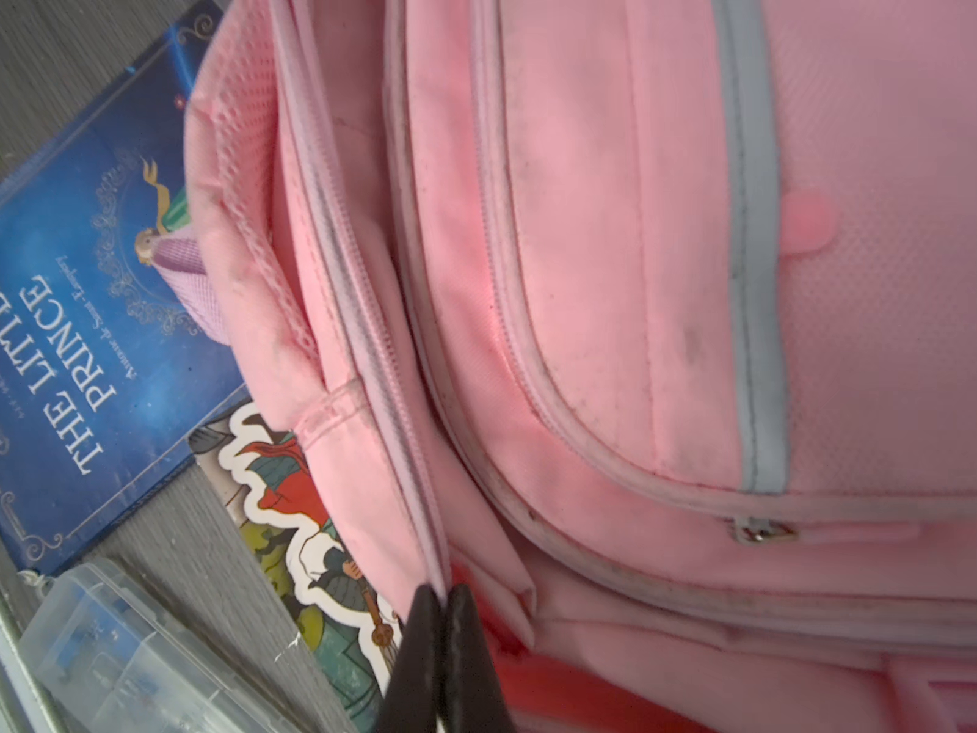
To land the fingertips on the dark navy book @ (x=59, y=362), translate the gripper 18.1 cm left, 0.9 cm up and 10.1 cm forward.
